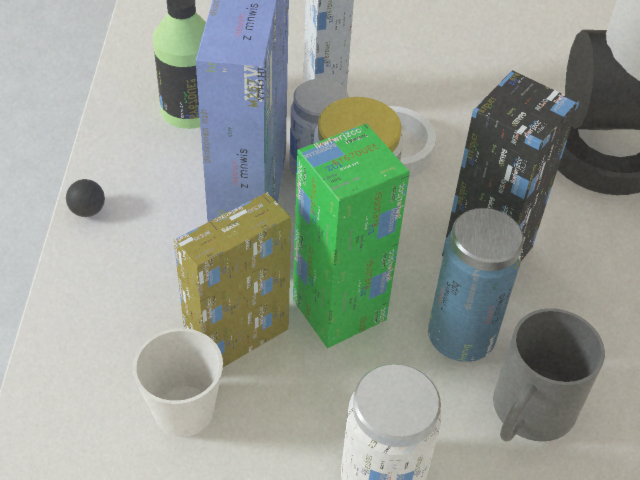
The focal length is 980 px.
What depth would a depth sensor at the camera report for the spot at (x=240, y=425)? A rough figure will do.
=> 0.88 m
what is distance of the jar at (x=475, y=283) to the camera
A rough figure will do.
=> 0.83 m
camera to the spot at (x=438, y=118) distance pls
A rough figure will do.
=> 1.15 m
